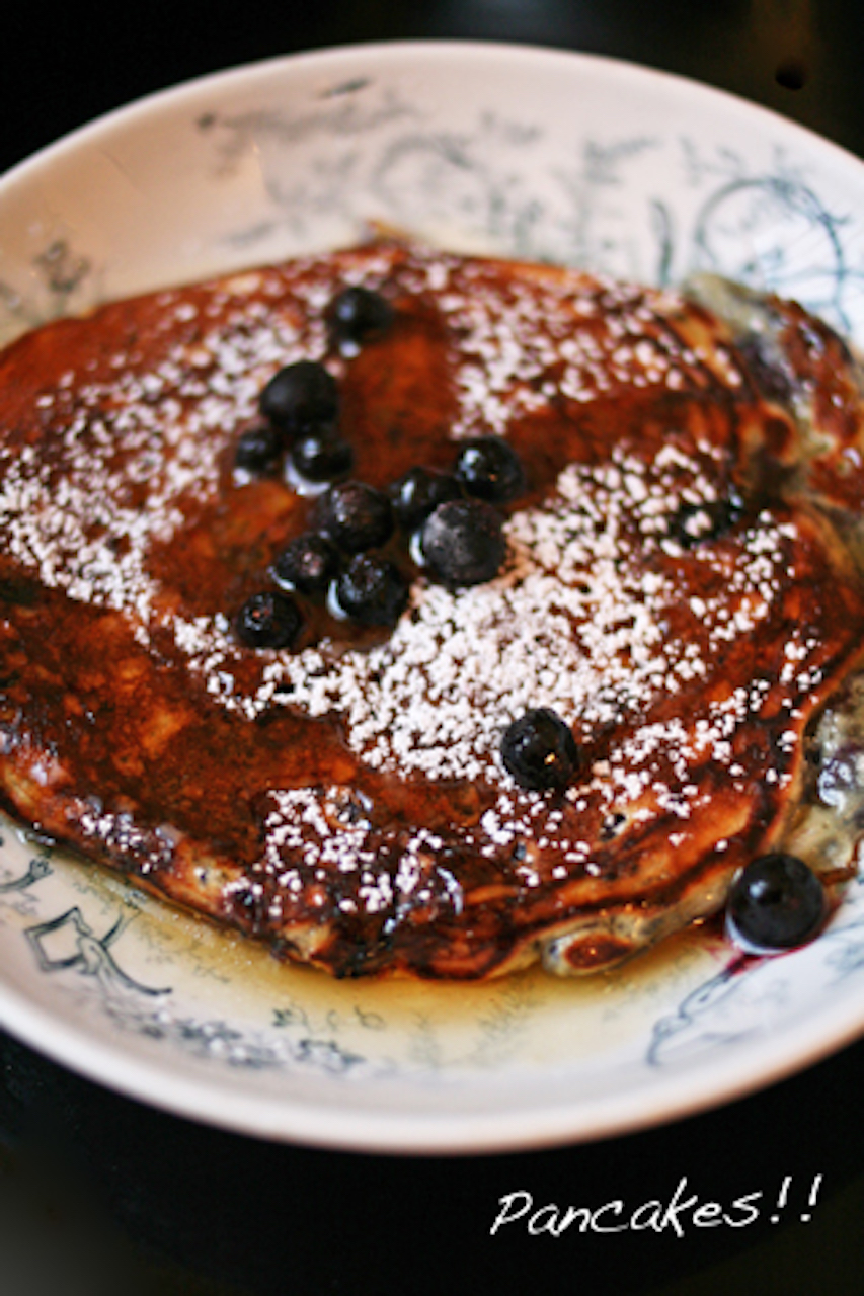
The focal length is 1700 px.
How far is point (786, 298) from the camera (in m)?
0.287
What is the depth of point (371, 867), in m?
0.235
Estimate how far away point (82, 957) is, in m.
0.229
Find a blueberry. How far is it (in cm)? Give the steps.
Position in the image: (775, 903)
Endpoints: (733, 939), (812, 871)
Apparent size = sqrt((812 - 733)^2 + (939 - 871)^2) = 104 px
Real size: about 1.4 cm
Depth = focal length * real size / apparent size = 1700 * 1.4 / 104 = 22.9 cm
